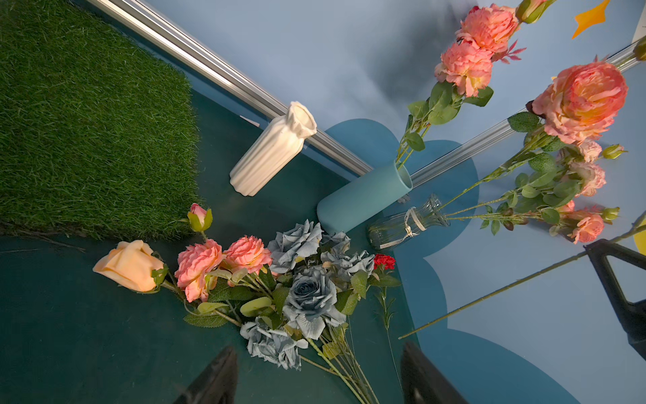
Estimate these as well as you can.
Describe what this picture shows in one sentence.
Artificial flowers lie on a dark green surface beside a patch of fake grass and a white vase, while a blue vase and a clear glass one hold pink flowers against a blue wall.
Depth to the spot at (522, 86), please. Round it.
The camera is separated from the spot at (522, 86) by 22 inches.
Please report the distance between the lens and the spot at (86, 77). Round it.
The range from the camera to the spot at (86, 77) is 11 inches.
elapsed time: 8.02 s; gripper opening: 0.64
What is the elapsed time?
8.02 s
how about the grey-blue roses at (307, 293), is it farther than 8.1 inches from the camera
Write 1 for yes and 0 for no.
1
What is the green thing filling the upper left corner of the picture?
A patch of artificial grass
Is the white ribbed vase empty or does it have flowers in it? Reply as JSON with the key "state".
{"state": "empty"}
